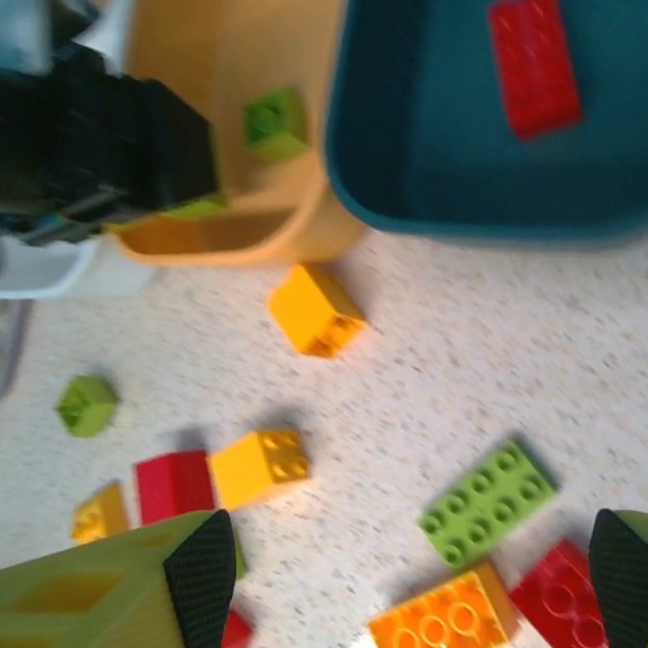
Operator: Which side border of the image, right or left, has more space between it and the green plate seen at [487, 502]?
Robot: Left.
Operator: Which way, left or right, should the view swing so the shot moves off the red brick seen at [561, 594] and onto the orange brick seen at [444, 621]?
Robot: Left.
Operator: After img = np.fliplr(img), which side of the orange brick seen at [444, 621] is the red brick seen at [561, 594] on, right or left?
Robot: Left.
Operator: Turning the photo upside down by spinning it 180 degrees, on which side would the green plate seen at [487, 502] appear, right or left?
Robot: Left.
